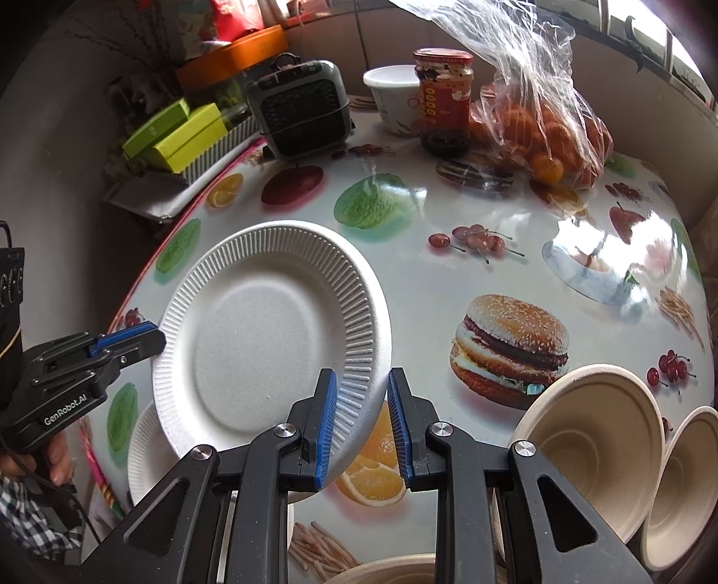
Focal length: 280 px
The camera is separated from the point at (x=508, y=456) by 6.7 centimeters.
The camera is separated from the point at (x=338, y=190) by 29.4 centimeters.
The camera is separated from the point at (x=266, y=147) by 36.6 centimeters.
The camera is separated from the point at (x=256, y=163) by 37.0 centimeters.
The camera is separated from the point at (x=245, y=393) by 14.4 centimeters.
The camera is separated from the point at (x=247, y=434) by 13.4 centimeters.
